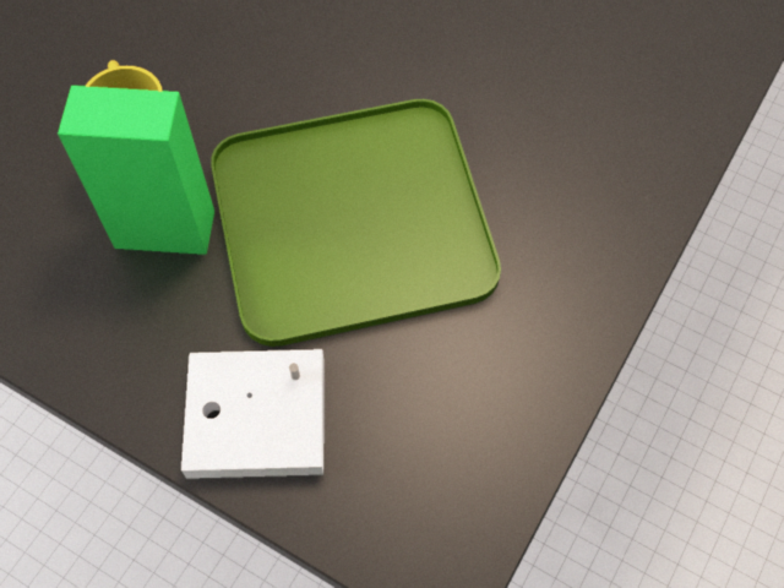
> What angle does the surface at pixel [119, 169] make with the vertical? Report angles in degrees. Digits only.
0
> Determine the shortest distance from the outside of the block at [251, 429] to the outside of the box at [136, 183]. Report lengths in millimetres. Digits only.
109
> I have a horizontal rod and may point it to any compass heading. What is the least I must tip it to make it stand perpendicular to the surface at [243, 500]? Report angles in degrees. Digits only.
90
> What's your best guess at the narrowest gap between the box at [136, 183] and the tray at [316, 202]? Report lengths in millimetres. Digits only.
5
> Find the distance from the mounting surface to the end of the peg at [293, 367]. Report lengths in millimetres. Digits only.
19
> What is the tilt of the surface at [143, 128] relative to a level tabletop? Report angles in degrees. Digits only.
0
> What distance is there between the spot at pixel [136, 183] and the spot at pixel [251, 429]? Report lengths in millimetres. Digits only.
225
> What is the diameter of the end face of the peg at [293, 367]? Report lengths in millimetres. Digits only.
8
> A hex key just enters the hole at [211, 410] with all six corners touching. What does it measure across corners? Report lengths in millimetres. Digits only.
16
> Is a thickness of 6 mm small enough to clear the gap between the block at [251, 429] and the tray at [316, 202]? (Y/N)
Y
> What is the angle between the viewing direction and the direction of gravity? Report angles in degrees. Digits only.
27
